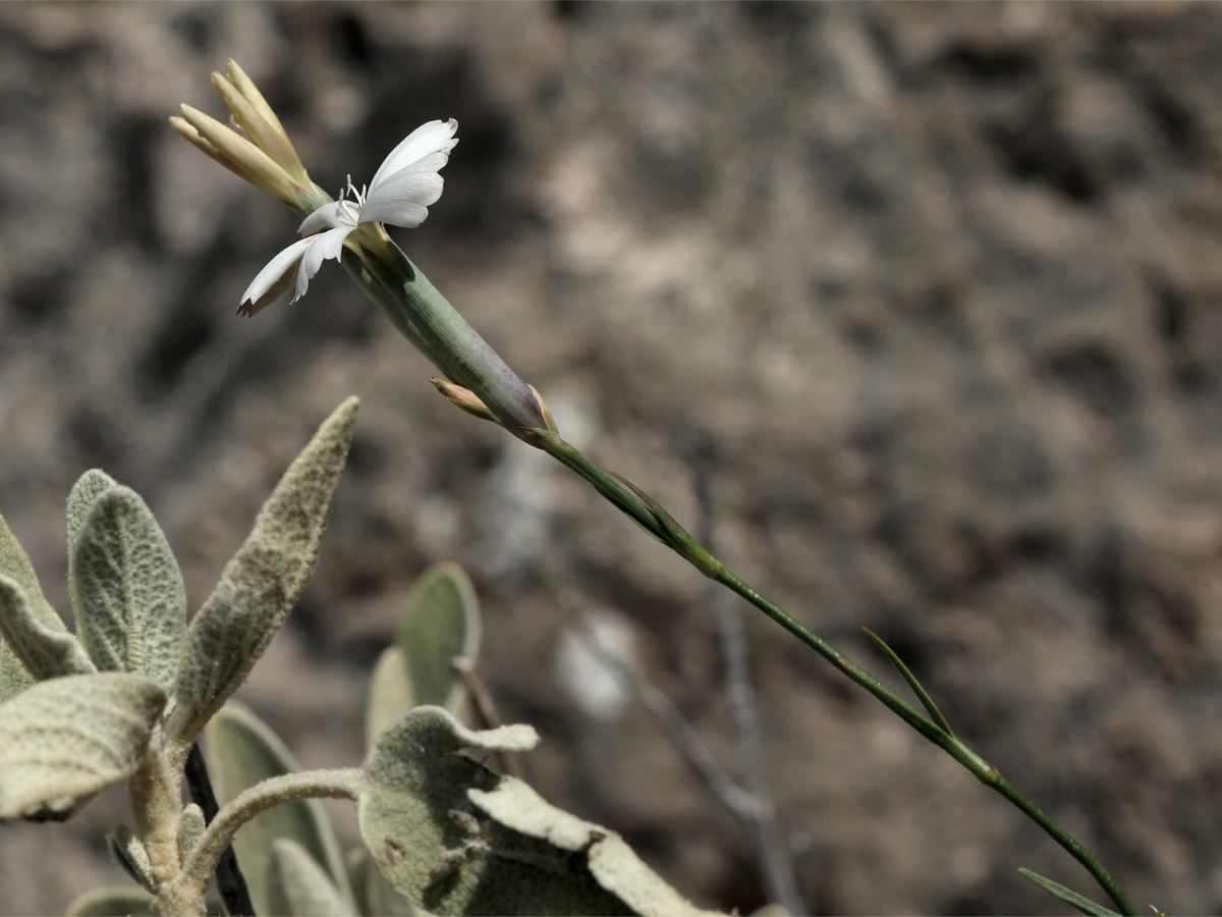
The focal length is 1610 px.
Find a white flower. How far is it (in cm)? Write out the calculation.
Location: (367, 207)
Edges: (237, 310), (457, 128)
Span in the image = √((457 - 237)² + (310 - 128)²) = 286 px
True span ≈ 2.2 cm
Distance from the camera = focal length · true span / span in the image = 1610 · 2.2 / 286 = 12.4 cm
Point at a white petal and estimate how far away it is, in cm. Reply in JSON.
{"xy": [418, 148], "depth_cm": 12.9}
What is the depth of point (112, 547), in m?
0.117
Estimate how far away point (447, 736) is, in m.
0.108
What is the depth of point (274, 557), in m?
0.112
